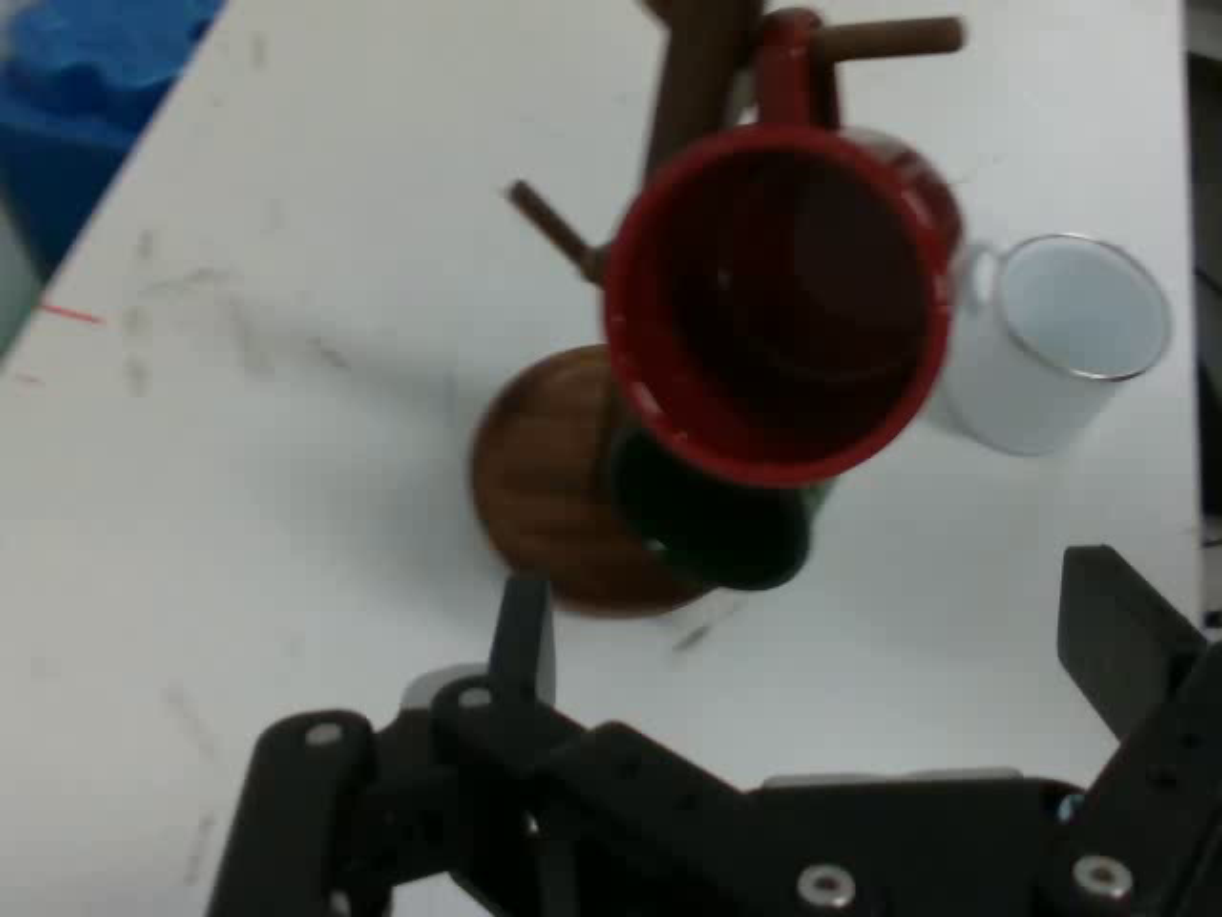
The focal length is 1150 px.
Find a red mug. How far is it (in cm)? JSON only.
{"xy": [778, 291], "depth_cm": 39.2}
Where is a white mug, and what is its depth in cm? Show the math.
Pixel: (1072, 319)
Endpoints: (1041, 453), (1077, 237)
Size in the image = sqrt((1077 - 1041)^2 + (453 - 237)^2) = 219 px
Real size: about 10.5 cm
Distance = focal length * real size / size in the image = 1150 * 10.5 / 219 = 55.1 cm
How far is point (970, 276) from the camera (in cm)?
59.9
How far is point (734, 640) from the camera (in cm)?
51.4
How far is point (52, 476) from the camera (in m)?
0.51
